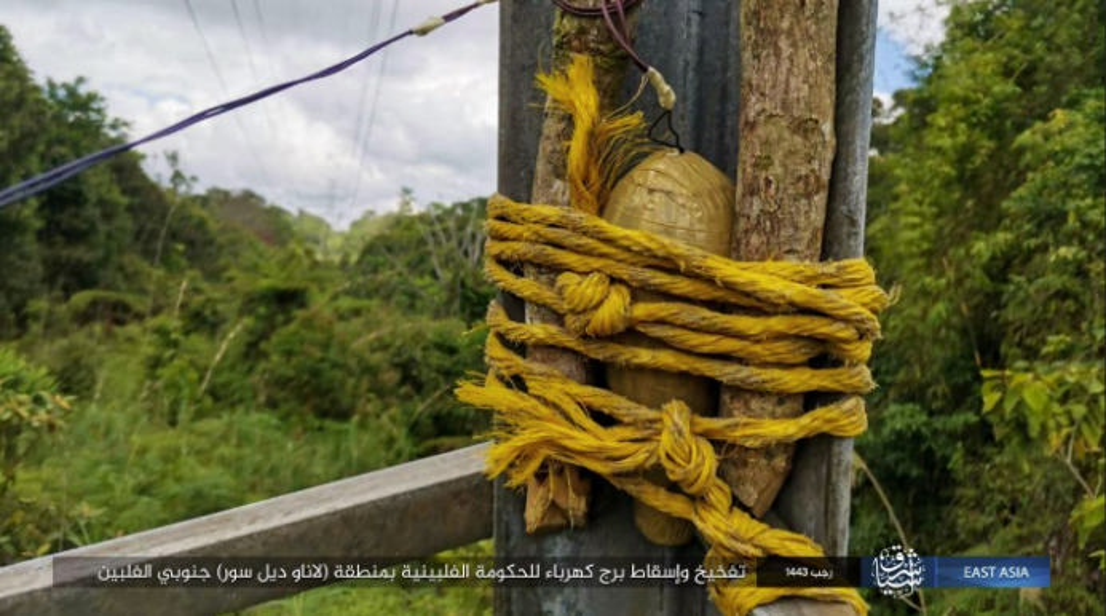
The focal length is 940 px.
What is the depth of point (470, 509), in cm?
69.7
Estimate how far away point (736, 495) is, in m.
0.565
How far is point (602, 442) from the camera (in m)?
0.557
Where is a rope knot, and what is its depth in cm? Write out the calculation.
Location: (685, 450)
Edge pixels: (667, 404), (726, 506)
Size in the image = sqrt((726 - 667)^2 + (506 - 404)^2) = 118 px
Physical size: about 6.8 cm
Distance = focal length * physical size / size in the image = 940 * 6.8 / 118 = 54.2 cm
